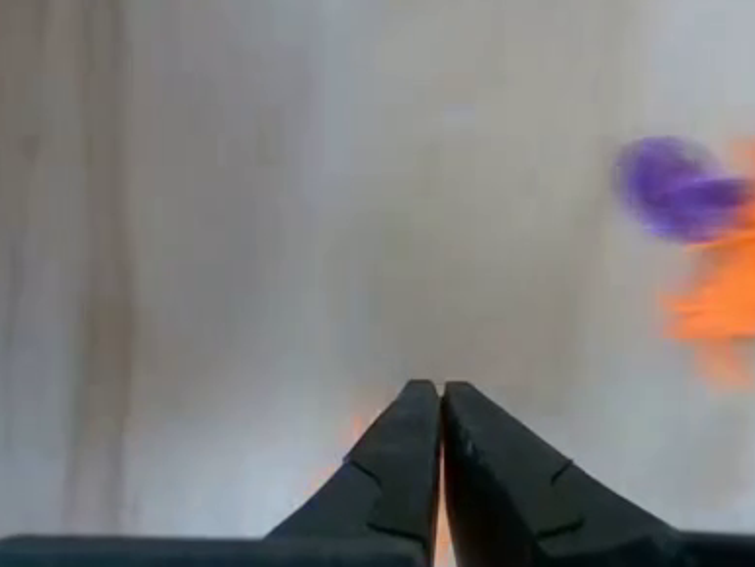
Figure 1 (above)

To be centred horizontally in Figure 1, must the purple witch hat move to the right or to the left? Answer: left
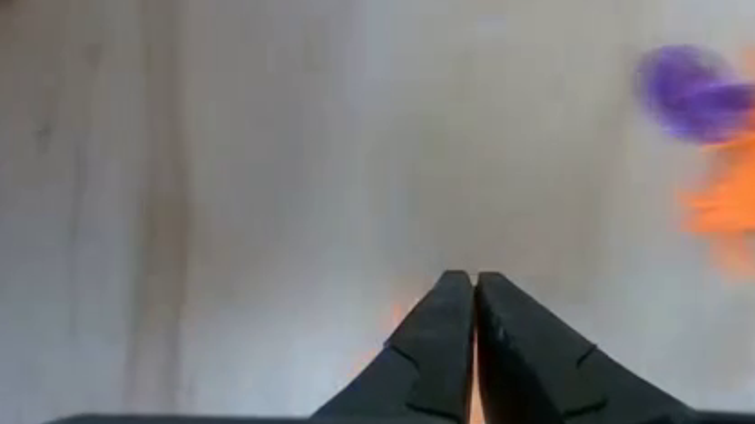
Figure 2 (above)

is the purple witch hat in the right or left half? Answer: right
